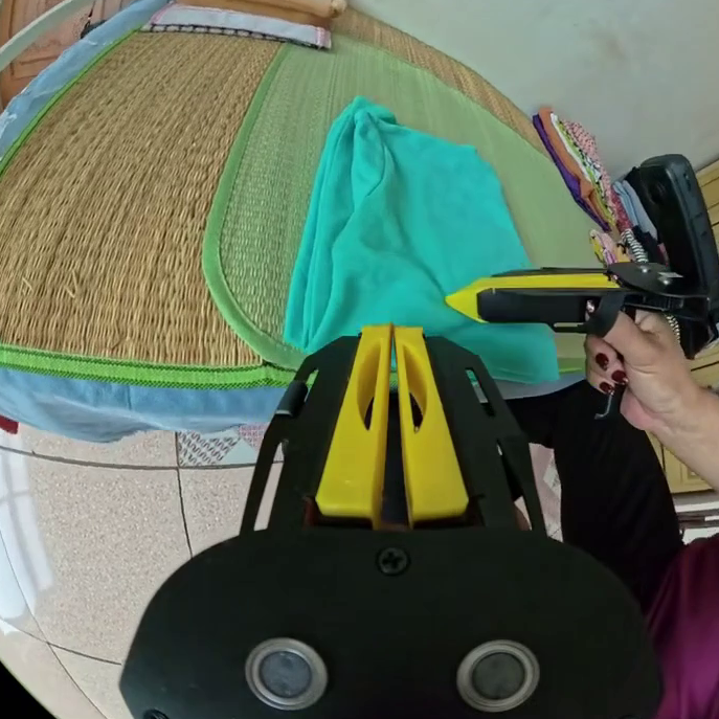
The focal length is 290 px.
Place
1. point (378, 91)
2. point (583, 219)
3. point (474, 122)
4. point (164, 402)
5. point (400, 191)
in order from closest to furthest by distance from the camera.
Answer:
point (164, 402) < point (400, 191) < point (378, 91) < point (474, 122) < point (583, 219)

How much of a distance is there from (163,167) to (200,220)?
0.130 m

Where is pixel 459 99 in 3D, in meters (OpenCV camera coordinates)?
(0.386, -1.063, 0.871)

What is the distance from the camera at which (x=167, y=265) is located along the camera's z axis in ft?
1.094

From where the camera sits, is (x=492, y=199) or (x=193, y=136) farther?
(x=492, y=199)

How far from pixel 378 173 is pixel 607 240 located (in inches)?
55.51

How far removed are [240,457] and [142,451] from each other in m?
0.413

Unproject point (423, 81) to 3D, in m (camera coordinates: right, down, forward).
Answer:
(0.210, -1.040, 0.781)

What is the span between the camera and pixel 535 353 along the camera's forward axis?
47.6 centimetres

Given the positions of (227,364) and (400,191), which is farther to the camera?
(400,191)

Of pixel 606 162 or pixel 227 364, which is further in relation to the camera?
pixel 606 162

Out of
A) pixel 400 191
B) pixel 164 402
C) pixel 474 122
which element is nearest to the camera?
pixel 164 402

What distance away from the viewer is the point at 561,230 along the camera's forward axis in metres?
0.944

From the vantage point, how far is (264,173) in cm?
42.4

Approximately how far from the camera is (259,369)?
1.147 feet

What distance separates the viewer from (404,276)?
16.49 inches

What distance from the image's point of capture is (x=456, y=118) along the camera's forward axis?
798mm

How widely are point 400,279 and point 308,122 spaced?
0.425m

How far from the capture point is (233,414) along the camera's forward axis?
38.3 centimetres

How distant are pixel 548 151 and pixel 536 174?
1.956ft

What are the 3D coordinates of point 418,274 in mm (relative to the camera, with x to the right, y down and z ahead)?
(88, -129, 429)

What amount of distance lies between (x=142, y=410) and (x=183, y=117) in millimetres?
508

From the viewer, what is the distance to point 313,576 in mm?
49
